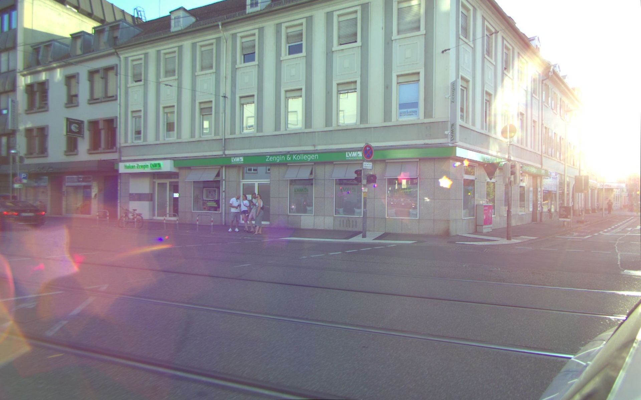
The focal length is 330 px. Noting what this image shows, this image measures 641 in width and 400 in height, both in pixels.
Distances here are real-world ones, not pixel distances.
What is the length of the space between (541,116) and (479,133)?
1125cm

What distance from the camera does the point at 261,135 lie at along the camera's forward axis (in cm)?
1789

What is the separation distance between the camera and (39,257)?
319 inches

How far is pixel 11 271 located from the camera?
653 cm

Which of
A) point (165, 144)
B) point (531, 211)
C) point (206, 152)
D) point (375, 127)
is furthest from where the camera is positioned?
point (531, 211)

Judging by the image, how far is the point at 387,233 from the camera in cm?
1458

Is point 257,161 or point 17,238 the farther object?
point 257,161

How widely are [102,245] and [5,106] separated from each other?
28.0 metres

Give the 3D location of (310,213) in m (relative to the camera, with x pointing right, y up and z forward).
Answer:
(-0.30, -0.86, 16.72)

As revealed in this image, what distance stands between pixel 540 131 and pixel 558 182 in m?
3.82

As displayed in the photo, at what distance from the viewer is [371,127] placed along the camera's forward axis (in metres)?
15.5

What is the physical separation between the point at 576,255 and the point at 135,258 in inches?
465

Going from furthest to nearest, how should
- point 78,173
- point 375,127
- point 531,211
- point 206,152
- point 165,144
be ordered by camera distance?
1. point 78,173
2. point 531,211
3. point 165,144
4. point 206,152
5. point 375,127

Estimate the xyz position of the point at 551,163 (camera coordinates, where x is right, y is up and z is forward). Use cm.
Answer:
(1842, 250, 2597)

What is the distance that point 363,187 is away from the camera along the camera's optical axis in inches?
530

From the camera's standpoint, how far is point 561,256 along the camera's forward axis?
924 cm

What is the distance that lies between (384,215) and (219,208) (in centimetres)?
962

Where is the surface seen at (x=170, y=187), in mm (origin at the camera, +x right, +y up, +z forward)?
(-10046, 588, 22765)

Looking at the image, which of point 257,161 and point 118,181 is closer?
point 257,161

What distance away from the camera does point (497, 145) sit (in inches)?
712

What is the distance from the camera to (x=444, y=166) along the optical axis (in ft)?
46.7

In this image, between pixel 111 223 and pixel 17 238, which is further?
pixel 111 223

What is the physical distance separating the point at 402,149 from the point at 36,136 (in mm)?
28390
